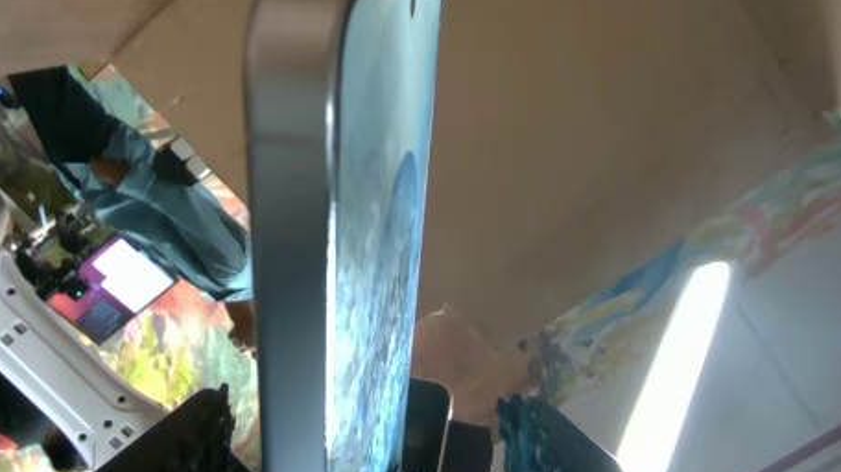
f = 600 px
Input: Work out how far the gripper fingertips are from the phone at [345, 24].
Output: Approx. 7.0 cm
